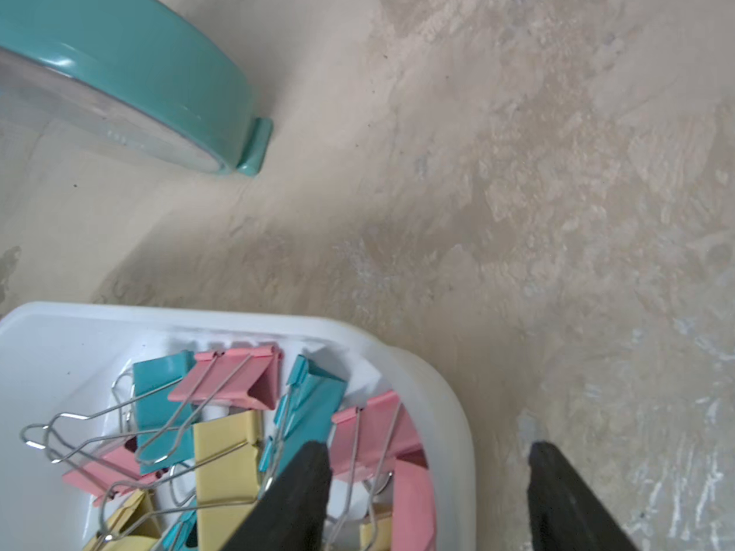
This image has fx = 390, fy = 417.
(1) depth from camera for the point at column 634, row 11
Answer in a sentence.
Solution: In camera coordinates, the point at column 634, row 11 has a depth of 14.8 cm.
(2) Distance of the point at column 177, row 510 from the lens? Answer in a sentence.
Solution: The depth of the point at column 177, row 510 is 21.9 cm.
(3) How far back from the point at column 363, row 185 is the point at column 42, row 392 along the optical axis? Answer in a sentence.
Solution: Depth-wise, the point at column 42, row 392 exceeds the point at column 363, row 185 by 3.7 cm.
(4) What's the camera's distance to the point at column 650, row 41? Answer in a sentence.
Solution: The distance between the lens and the point at column 650, row 41 is 14.3 cm.
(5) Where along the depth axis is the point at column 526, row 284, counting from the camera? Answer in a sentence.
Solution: The picture puts the point at column 526, row 284 at a depth of 15.8 cm.
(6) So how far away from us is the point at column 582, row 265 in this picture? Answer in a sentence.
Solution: The point at column 582, row 265 is at a depth of 14.7 cm.
